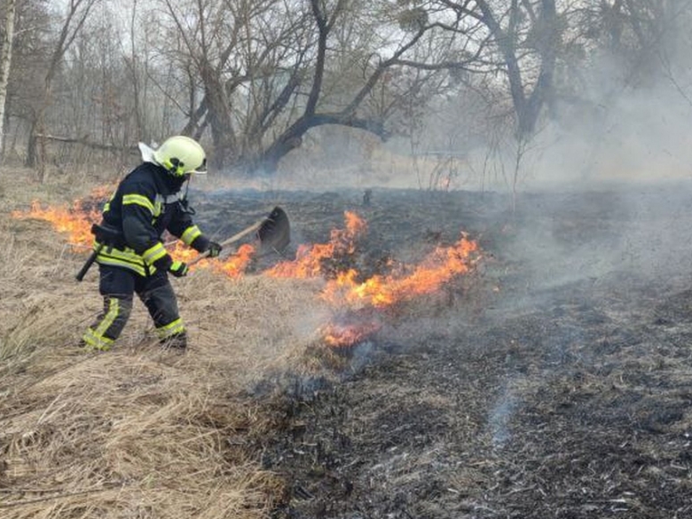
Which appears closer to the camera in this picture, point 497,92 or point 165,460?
point 165,460

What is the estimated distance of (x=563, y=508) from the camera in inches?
112

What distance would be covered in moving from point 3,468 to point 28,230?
6.73 m

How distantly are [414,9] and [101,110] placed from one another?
9764 millimetres

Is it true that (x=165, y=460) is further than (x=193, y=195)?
No

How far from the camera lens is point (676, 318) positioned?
5088 millimetres

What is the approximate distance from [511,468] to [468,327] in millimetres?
2298

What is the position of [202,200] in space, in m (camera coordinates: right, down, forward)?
(-2.64, -1.08, 12.07)

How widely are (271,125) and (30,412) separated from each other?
17151mm

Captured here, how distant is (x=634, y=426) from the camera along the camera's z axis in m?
3.40

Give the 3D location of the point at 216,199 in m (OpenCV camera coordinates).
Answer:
(-2.45, -1.13, 12.33)

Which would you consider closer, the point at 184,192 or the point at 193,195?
the point at 184,192

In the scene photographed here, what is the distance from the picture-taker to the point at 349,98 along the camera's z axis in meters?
22.6

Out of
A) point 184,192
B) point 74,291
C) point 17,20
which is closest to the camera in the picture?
point 184,192

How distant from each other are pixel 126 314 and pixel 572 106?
1701 centimetres

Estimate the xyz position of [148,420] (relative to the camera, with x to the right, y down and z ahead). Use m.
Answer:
(-1.10, 0.90, 3.62)

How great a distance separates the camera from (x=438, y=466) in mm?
3284

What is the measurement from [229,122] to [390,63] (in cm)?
489

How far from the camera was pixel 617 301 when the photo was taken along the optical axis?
5.73 meters

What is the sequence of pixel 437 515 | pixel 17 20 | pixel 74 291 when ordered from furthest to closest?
pixel 17 20 → pixel 74 291 → pixel 437 515

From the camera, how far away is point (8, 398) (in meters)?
3.54

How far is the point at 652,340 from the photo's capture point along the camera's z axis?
4.66 m

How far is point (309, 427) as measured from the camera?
3.89m
